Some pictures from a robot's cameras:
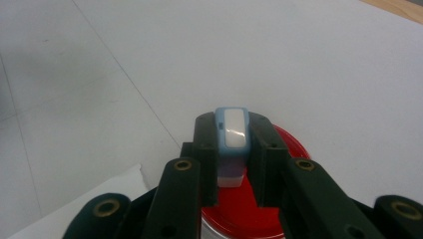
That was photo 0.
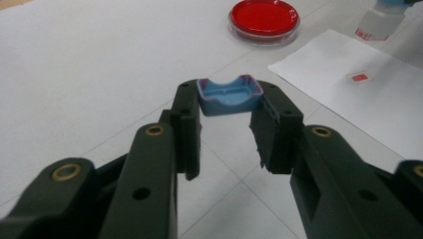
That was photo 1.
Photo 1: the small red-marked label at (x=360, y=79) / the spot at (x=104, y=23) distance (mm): 295
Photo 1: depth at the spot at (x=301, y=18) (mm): 266
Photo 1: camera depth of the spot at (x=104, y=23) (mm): 270
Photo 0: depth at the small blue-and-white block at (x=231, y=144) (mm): 87
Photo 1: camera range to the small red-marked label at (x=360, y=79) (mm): 201
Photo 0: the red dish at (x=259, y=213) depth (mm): 117
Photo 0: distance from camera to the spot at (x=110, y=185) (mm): 140
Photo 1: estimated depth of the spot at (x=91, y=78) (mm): 211
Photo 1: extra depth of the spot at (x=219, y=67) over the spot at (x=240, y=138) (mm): 50
